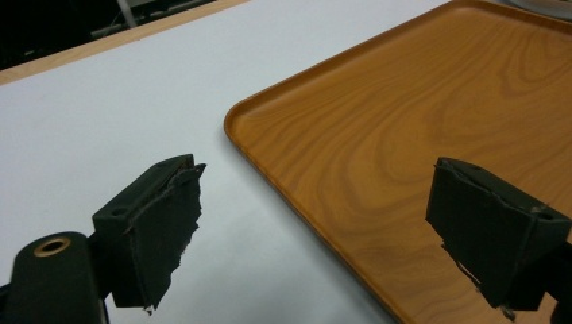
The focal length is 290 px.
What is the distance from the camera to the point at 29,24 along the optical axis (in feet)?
4.71

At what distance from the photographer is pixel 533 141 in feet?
0.71

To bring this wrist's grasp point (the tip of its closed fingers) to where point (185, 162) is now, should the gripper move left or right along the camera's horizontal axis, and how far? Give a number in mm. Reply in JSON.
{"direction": "left", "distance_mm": 42}

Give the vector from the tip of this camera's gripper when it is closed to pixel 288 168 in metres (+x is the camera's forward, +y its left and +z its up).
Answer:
(0.106, 0.008, 0.002)

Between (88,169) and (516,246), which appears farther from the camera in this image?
(88,169)

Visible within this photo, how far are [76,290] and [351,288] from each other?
0.14 metres

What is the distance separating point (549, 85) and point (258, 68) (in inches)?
10.87

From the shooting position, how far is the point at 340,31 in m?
0.36

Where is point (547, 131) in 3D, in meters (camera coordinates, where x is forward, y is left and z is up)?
(0.224, -0.203, 0.023)

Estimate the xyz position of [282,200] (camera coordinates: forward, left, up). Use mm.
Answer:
(204, 1, -27)

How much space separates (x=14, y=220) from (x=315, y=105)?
248 mm

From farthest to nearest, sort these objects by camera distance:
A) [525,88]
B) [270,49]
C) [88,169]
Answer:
[270,49] > [525,88] > [88,169]

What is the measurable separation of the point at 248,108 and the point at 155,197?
0.20 m

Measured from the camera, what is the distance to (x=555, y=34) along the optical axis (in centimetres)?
31.7

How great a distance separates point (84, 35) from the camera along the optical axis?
1.49 meters

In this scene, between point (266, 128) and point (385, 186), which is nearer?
point (385, 186)

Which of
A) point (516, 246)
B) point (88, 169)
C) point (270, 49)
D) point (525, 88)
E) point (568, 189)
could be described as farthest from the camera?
point (270, 49)

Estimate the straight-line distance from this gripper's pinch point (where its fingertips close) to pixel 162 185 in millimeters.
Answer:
55

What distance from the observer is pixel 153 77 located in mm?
325

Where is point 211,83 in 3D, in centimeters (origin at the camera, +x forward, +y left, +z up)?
(30.9, 7.8, 8.3)

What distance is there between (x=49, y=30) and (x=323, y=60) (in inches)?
69.59

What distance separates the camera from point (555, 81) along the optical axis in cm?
26.3

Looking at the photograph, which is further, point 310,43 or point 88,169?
point 310,43

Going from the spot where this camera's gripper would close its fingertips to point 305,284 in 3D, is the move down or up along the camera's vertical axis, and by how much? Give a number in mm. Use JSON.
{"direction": "down", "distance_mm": 63}

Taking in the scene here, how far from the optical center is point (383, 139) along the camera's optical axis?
230mm

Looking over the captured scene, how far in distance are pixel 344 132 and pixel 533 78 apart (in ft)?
0.63

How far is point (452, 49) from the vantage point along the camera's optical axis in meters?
0.31
